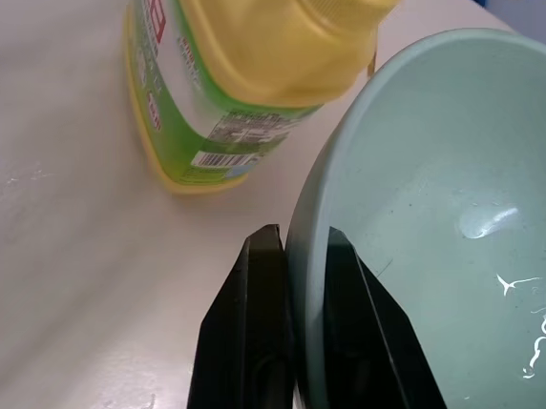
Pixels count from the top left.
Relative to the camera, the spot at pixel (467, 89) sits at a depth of 10.9 cm.
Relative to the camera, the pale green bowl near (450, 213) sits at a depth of 13.3 cm.
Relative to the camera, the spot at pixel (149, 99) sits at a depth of 19.3 cm.
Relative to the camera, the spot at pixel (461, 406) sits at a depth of 12.7 cm.
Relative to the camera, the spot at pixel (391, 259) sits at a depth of 12.5 cm.
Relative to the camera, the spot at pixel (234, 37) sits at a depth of 12.2 cm.
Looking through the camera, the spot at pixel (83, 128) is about 24.3 cm away.
